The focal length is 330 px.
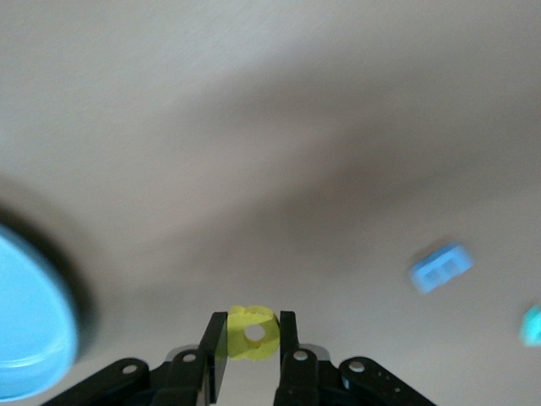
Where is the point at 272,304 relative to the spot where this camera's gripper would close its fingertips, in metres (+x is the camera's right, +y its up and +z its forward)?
(0.010, -0.016, 0.100)

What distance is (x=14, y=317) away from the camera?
26.9cm

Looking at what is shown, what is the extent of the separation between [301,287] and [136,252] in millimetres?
129

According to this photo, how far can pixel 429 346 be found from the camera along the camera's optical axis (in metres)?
0.279

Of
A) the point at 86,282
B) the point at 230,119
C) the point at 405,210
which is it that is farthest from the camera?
the point at 86,282

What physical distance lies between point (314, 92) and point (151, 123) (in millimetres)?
104

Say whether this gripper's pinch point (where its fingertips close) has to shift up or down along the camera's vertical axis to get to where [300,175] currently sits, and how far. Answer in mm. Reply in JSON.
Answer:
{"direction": "up", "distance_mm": 83}

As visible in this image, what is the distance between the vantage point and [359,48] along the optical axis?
188 millimetres

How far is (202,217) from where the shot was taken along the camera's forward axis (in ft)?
0.770

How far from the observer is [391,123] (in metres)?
0.204

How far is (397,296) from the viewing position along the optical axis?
10.17 inches

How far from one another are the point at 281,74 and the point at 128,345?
0.258 m

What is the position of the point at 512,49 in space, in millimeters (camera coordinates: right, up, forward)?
(137, 90, 185)

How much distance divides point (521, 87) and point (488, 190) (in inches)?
2.59

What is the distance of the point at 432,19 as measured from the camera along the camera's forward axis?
0.593 ft

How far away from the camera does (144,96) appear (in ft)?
0.662

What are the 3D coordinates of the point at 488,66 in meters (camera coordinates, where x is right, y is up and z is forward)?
(0.125, 0.082, 0.189)

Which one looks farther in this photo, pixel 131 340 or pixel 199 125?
pixel 131 340

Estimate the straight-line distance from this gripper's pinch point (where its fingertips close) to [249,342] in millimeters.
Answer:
11

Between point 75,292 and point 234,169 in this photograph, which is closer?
point 234,169

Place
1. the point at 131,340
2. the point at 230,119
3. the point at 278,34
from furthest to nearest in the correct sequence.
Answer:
the point at 131,340 → the point at 230,119 → the point at 278,34

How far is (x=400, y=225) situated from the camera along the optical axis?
0.764 feet

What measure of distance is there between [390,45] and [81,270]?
0.269 metres

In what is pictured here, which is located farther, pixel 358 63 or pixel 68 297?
pixel 68 297

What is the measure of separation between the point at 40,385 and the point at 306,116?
1.031ft

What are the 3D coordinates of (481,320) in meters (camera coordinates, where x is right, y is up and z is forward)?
(0.171, -0.094, 0.267)

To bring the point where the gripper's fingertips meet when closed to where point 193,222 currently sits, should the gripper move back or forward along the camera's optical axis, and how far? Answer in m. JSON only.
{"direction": "forward", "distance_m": 0.072}
